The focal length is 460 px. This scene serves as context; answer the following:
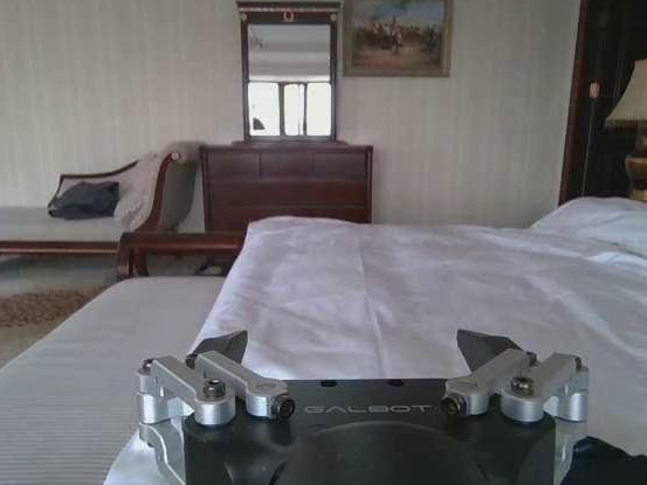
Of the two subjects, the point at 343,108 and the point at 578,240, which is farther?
the point at 343,108

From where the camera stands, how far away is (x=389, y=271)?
1.080 metres

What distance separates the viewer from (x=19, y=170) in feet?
11.509

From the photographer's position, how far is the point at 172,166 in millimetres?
2862

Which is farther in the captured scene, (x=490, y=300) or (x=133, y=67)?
(x=133, y=67)

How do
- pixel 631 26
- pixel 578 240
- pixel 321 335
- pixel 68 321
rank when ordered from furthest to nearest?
1. pixel 631 26
2. pixel 578 240
3. pixel 68 321
4. pixel 321 335

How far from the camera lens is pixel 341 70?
11.139 feet

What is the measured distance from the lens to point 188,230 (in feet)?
11.778

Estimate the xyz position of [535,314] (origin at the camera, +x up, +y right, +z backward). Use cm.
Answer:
(-13.2, 38.4, -83.2)

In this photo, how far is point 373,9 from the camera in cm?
330.0

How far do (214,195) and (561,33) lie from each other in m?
2.808

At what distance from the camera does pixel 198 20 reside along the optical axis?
330.4 cm

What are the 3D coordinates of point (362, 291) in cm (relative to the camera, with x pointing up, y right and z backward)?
(-9.8, 7.7, -92.7)

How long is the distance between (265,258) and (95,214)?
2267mm

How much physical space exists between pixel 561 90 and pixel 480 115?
640 millimetres

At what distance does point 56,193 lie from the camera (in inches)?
136.56

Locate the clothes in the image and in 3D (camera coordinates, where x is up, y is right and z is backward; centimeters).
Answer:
(637, 475), at (-19.2, 25.8, -37.8)

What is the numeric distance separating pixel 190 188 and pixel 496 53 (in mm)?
2470
